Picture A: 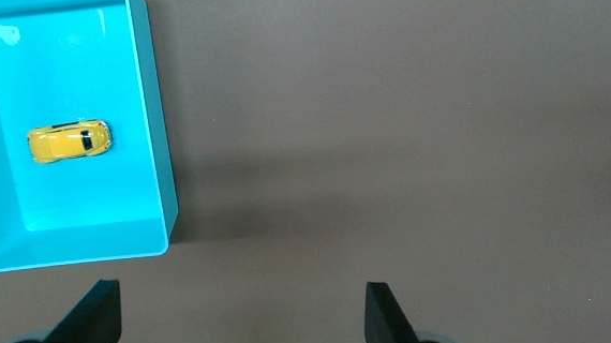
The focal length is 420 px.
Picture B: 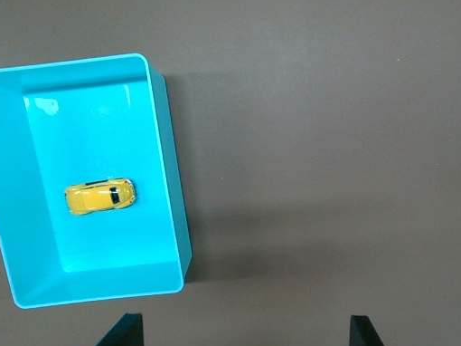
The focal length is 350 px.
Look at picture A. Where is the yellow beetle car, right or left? left
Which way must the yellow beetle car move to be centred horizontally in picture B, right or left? right
